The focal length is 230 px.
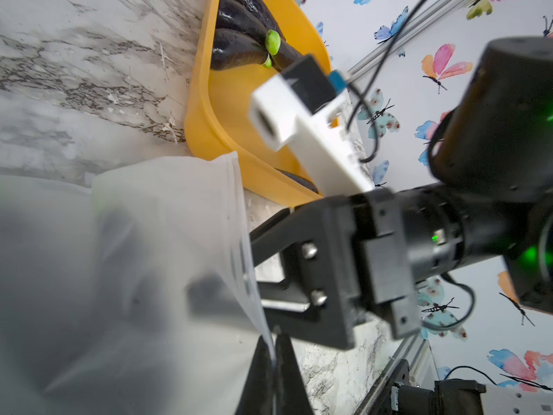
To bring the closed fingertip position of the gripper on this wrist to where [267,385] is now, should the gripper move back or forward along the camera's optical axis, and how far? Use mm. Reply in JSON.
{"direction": "back", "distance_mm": 24}

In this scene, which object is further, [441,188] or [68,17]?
[68,17]

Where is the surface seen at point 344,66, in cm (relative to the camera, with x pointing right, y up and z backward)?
(21.1, 41.4, -74.8)

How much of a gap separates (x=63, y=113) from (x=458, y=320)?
84.4 centimetres

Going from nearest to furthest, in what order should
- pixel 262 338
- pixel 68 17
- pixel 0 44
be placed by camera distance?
pixel 262 338 < pixel 0 44 < pixel 68 17

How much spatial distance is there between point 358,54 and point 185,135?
67.7 centimetres

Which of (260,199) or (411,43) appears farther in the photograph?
(411,43)

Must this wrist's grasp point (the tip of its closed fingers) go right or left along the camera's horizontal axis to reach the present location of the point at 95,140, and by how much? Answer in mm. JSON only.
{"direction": "left", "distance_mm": 150}

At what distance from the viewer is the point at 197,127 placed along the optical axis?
0.721ft

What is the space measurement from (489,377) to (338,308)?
2.576 feet

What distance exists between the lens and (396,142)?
28.43 inches

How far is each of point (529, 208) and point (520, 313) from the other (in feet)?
2.139

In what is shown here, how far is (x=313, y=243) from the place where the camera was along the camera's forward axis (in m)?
0.102

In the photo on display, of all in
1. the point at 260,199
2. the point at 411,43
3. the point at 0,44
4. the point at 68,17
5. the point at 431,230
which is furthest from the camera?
the point at 411,43

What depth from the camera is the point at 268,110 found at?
0.119 meters

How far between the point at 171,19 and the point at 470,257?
378mm

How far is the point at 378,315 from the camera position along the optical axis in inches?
3.97

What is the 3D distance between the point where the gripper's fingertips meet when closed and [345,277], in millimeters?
40

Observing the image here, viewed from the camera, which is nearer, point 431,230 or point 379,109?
point 431,230

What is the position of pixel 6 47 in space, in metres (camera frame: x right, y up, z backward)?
(-0.199, 0.110, -0.166)

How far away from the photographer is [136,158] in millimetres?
213

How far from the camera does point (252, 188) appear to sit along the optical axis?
295 millimetres

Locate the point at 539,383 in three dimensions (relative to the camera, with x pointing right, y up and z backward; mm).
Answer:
(589, -370, -535)

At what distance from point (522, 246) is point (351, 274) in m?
0.103

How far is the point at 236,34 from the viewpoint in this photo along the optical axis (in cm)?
30.0

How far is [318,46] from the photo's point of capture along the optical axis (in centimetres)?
46.0

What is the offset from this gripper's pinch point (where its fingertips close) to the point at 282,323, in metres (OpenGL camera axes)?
(0.006, 0.004, -0.008)
